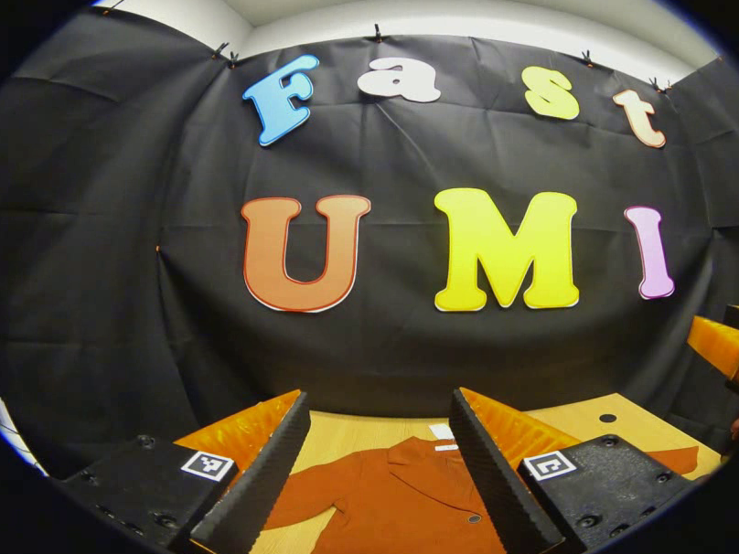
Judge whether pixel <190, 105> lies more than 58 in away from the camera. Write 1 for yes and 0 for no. 0
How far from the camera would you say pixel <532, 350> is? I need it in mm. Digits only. 574
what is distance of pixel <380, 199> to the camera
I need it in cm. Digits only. 65.4
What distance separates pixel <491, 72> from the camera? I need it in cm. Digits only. 62.9
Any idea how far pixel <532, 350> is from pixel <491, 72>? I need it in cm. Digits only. 91.1
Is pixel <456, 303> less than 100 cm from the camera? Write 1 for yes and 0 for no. 1
